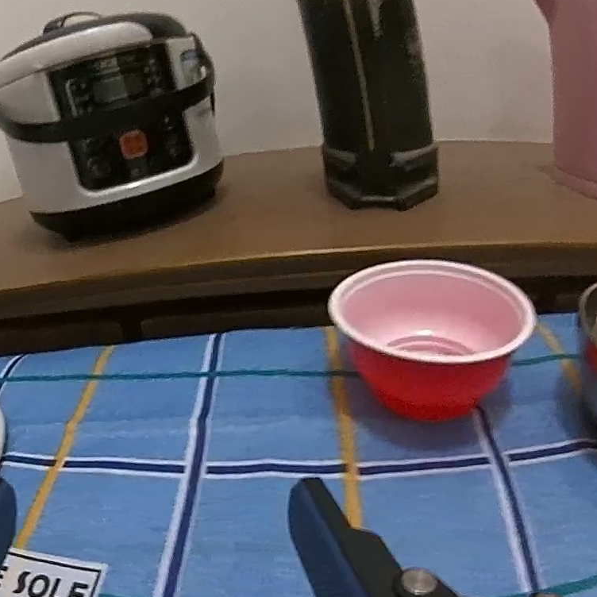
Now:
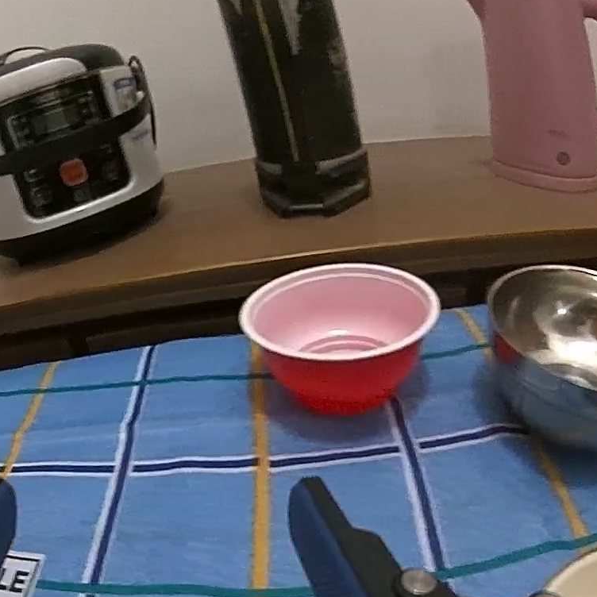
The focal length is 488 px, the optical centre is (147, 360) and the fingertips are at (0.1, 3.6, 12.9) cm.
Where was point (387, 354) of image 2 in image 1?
[487, 359]
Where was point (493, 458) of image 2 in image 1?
[579, 474]
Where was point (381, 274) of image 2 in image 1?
[468, 274]
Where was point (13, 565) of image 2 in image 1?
[68, 575]
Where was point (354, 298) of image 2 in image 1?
[442, 297]
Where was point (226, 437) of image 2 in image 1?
[308, 439]
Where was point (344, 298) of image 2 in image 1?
[431, 297]
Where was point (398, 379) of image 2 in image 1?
[489, 385]
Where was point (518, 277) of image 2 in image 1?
out of view
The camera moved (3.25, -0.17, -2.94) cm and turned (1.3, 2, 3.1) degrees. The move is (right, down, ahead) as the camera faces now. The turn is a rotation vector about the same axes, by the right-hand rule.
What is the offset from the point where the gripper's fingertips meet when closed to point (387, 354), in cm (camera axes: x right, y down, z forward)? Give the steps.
In image 1: (487, 359)
Lens distortion: too large to triangulate
Depth by eye ≈ 21.4 cm
Right of the camera ≈ 11.5 cm
Down from the camera ≈ -0.3 cm
From the fingertips = (right, down, depth) - fingertips = (11.5, -0.3, 21.4) - (0.1, 3.6, 12.9) = (11.4, -3.9, 8.5) cm
Is that point where the fingertips would close? no
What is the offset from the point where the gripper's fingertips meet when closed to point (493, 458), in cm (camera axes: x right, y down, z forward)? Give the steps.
In image 1: (579, 474)
Lens distortion: too large to triangulate
Depth by eye ≈ 20.0 cm
Right of the camera ≈ 17.7 cm
Down from the camera ≈ 5.0 cm
From the fingertips = (right, down, depth) - fingertips = (17.7, 5.0, 20.0) - (0.1, 3.6, 12.9) = (17.6, 1.4, 7.1) cm
Is that point where the fingertips would close? no
